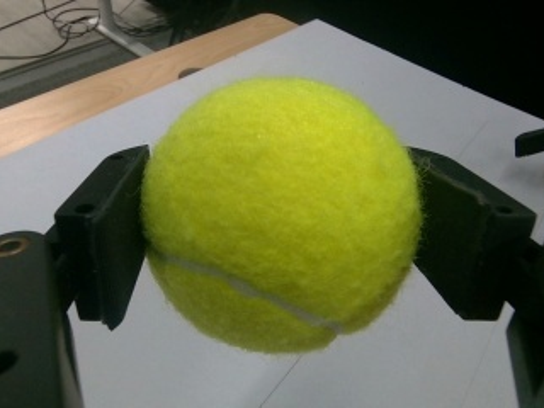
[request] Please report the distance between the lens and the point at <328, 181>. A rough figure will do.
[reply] approximately 8 cm
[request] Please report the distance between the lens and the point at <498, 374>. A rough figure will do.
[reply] approximately 25 cm
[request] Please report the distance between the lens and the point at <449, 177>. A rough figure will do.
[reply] approximately 9 cm
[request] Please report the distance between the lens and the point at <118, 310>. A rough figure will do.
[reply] approximately 8 cm
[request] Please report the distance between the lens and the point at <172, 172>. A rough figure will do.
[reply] approximately 8 cm
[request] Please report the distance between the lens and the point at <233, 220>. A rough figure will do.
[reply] approximately 8 cm
